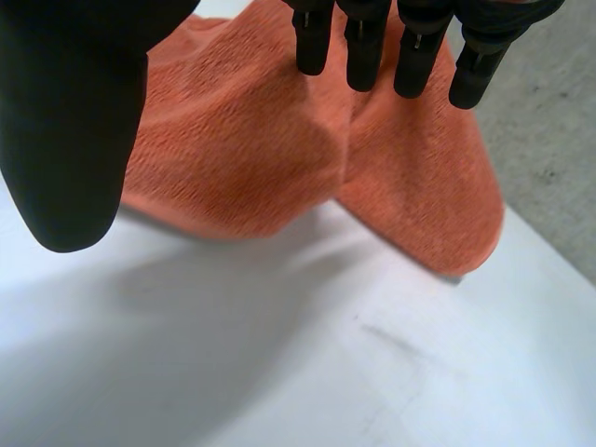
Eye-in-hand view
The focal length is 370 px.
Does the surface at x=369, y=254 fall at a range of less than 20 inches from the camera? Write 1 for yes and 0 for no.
1
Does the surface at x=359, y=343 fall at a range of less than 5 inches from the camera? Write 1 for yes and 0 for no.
0
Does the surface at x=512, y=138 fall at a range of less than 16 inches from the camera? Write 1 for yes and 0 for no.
0
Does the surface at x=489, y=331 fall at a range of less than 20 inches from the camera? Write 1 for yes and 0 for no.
1
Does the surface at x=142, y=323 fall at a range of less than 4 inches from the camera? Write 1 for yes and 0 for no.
0
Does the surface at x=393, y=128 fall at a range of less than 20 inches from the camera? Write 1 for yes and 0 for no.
1
